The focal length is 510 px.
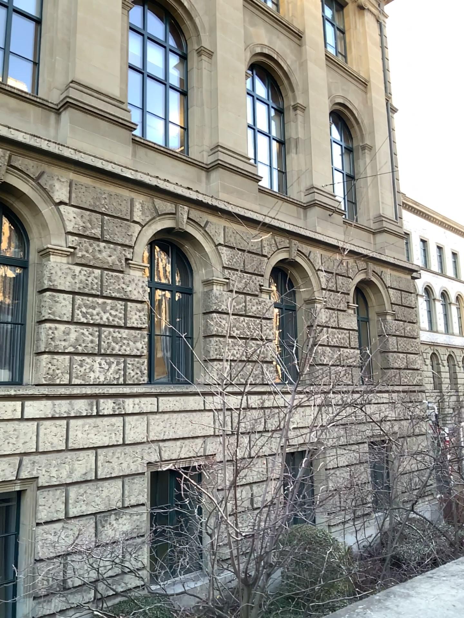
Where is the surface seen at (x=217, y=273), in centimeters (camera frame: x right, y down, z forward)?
(-6, -12, 215)

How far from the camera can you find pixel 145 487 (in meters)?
2.51

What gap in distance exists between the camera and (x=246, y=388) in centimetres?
194

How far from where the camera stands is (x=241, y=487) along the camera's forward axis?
2.00 metres

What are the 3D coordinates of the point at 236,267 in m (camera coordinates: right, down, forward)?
(0.02, -0.15, 2.17)

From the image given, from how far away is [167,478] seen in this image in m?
2.51

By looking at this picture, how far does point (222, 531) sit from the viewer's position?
2.04m

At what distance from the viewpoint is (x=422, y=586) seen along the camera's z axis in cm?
199

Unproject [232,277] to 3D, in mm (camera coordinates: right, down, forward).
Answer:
(4, -104, 2160)

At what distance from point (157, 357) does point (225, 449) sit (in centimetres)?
55

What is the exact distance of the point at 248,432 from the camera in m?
2.06

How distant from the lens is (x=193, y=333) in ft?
7.07

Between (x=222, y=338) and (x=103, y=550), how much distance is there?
1147mm

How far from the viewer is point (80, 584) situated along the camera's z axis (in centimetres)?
229
